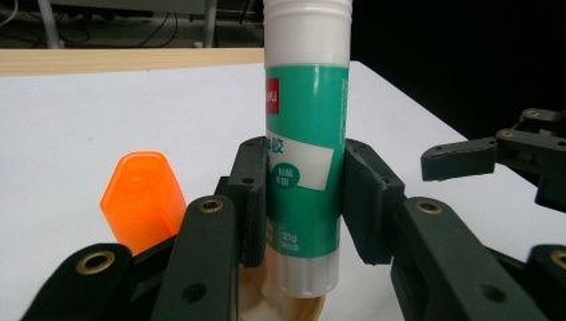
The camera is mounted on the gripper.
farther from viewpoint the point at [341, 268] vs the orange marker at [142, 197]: The point at [341, 268]
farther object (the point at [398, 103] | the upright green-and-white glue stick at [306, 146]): The point at [398, 103]
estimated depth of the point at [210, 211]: 7.0 cm
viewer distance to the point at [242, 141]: 30.3 cm
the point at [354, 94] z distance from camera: 45.5 cm
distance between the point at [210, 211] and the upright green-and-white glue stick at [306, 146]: 3.6 cm
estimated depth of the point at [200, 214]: 6.8 cm
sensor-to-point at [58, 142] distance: 24.0 cm
